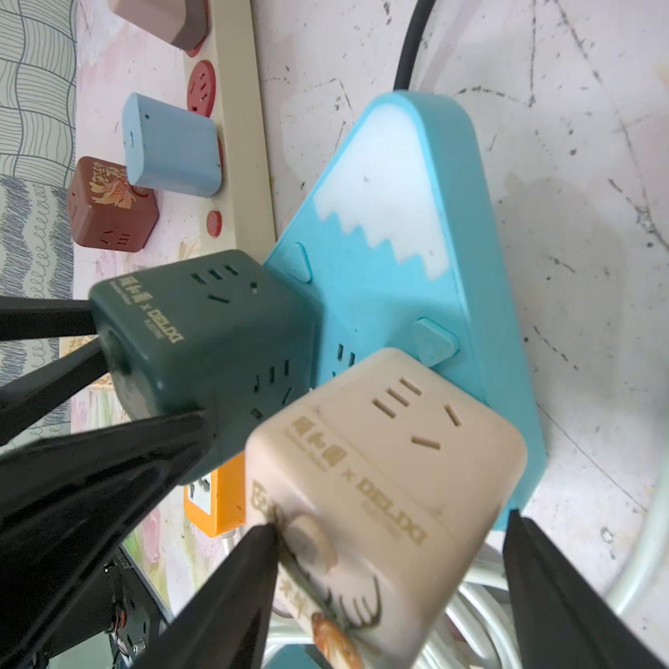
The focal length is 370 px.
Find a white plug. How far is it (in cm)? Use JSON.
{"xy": [387, 465], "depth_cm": 8.7}
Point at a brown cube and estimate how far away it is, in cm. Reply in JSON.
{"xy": [112, 207], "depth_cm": 33.3}
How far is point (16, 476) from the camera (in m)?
0.084
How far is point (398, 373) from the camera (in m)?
0.111
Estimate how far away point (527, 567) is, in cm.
8.2
